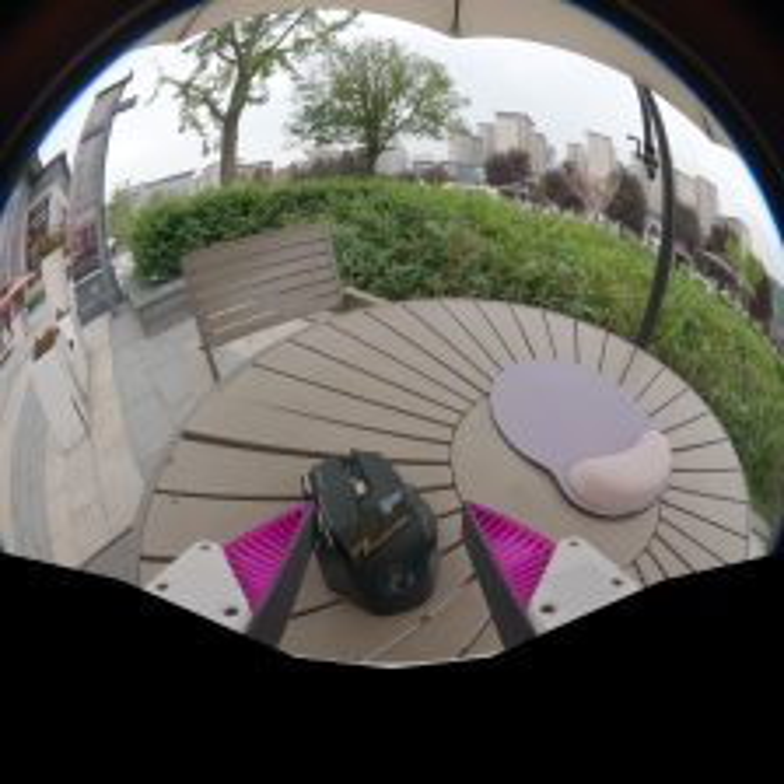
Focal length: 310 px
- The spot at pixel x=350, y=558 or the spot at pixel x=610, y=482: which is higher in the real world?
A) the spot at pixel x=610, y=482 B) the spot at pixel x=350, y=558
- B
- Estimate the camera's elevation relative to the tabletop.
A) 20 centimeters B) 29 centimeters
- A
